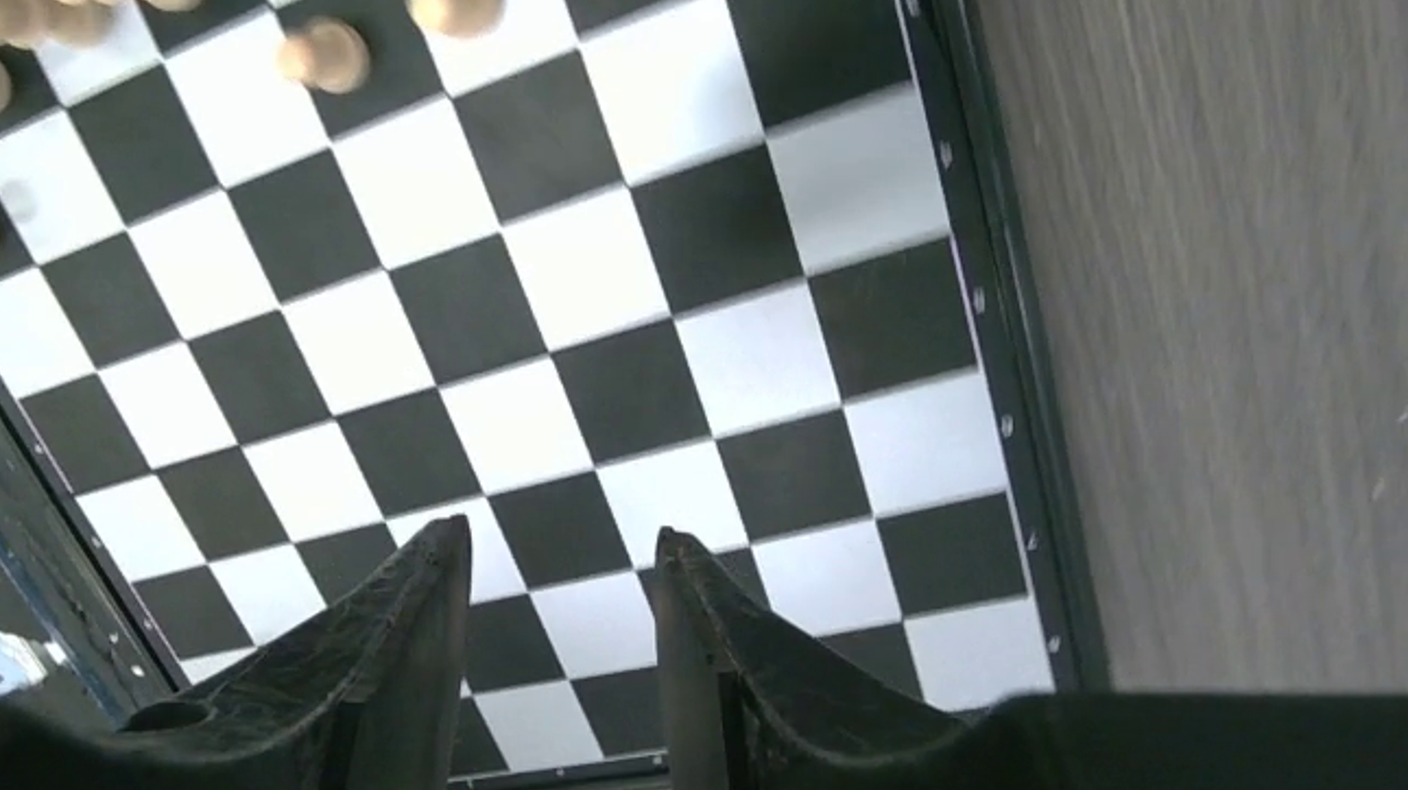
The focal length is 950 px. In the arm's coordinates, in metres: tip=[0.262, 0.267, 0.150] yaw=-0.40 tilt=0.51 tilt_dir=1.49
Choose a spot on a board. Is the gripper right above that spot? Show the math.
Board: pixel (546, 289)
Going straight down, the gripper lands at: (639, 338)
Offset right in the image ≈ -0.025 m
Offset up in the image ≈ 0.012 m
Image right, in the arm's axes = (cos(yaw), sin(yaw)) = (cos(-0.40), sin(-0.40)) = (0.921, -0.389)
Image up, in the arm's axes = (-sin(yaw), cos(yaw)) = (0.389, 0.921)
Move = offset right × image right + offset up × image up = -0.025 × (0.921, -0.389) + 0.012 × (0.389, 0.921) = (-0.018, 0.021) m
New position = tip + move = (0.262, 0.267) + (-0.018, 0.021) = (0.244, 0.288) m
Length of the move = √((-0.018)² + 0.021²) = 0.028 m
Lined up (within 0.02 m)? 0.028 ≥ 0.02, so no
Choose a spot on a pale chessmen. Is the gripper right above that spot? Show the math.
Pale chessmen: pixel (457, 5)
Going straight down, the gripper lands at: (639, 338)
Offset right in the image ≈ -0.043 m
Offset up in the image ≈ 0.082 m
Image right, in the arm's axes = (cos(yaw), sin(yaw)) = (cos(-0.40), sin(-0.40)) = (0.921, -0.389)
Image up, in the arm's axes = (-sin(yaw), cos(yaw)) = (0.389, 0.921)
Move = offset right × image right + offset up × image up = -0.043 × (0.921, -0.389) + 0.082 × (0.389, 0.921) = (-0.008, 0.092) m
New position = tip + move = (0.262, 0.267) + (-0.008, 0.092) = (0.254, 0.359) m
Length of the move = √((-0.008)² + 0.092²) = 0.092 m
Lined up (within 0.02 m)? 0.092 ≥ 0.02, so no
